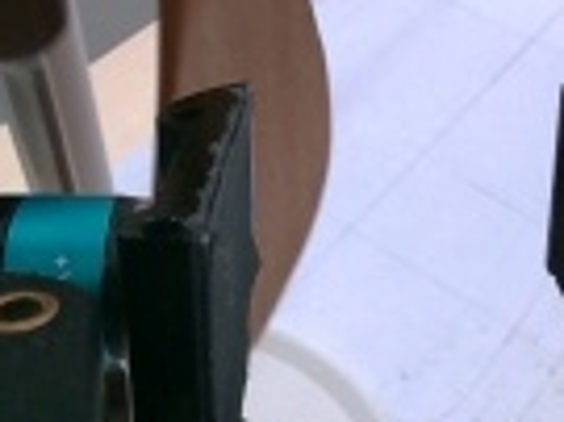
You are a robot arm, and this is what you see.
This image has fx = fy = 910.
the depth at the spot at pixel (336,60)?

That's 23 inches.

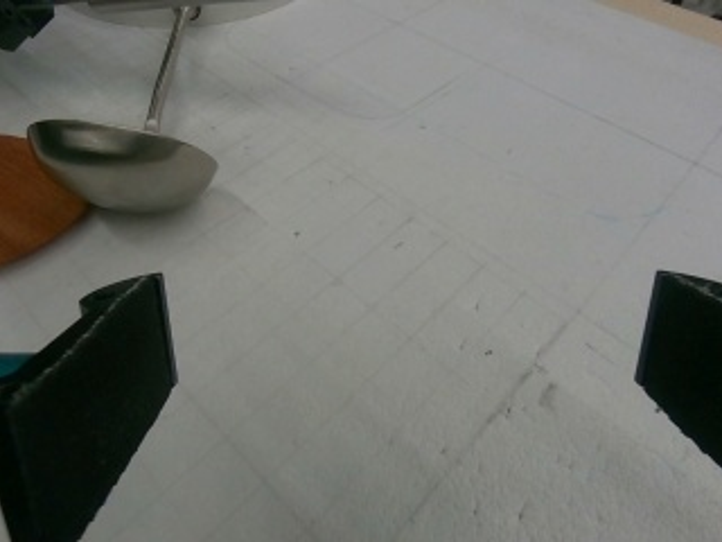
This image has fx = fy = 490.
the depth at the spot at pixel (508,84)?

That's 11 inches.

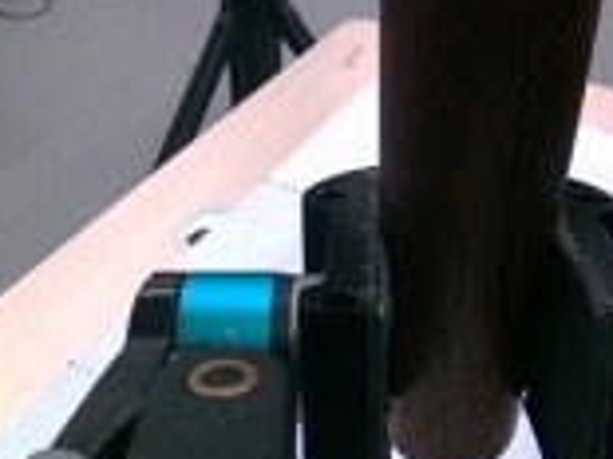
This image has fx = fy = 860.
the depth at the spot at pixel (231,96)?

That's 67 inches.

